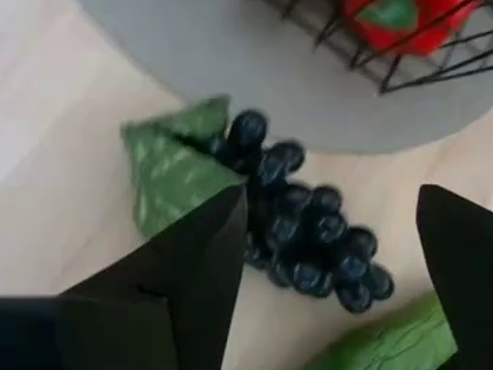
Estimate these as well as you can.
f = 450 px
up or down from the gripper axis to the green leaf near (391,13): Up.
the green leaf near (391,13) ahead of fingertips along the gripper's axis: 161 millimetres.
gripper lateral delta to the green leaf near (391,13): 48 millimetres to the right.
